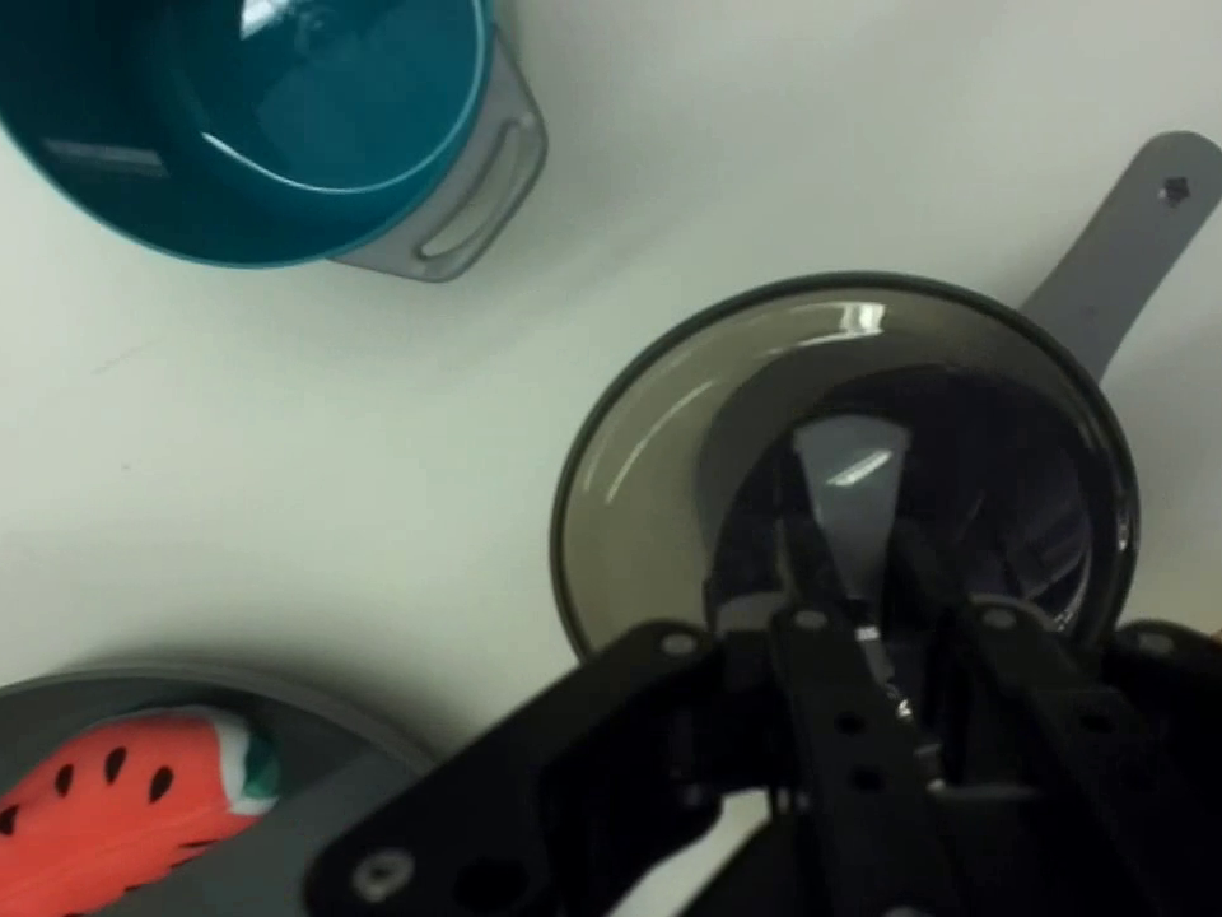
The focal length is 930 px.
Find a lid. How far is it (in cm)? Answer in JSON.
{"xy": [859, 403], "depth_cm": 17.3}
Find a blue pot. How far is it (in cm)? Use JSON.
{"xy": [248, 125], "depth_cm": 27.8}
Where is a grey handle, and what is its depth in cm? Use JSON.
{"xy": [1086, 303], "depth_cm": 24.1}
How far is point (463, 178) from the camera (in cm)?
21.5
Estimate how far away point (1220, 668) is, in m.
0.115
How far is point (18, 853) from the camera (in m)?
0.294
